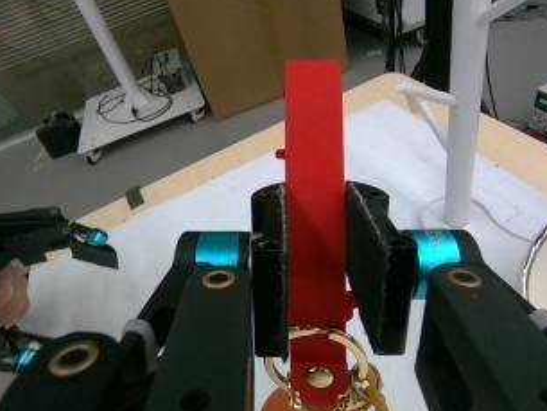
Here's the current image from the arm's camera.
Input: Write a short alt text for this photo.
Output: A black robotic gripper holds a red strap with a gold-coloured ring above a table covered in white.
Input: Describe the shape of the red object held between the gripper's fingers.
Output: A long, narrow, flat strip
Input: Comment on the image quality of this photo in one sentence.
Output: The image is evenly lit and clear enough to make out the main objects, though it is somewhat soft and low in resolution.
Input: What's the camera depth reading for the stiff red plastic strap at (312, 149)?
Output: That's 0.11 m.
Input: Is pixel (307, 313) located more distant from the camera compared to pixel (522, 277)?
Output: No
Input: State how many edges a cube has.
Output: 12 edges
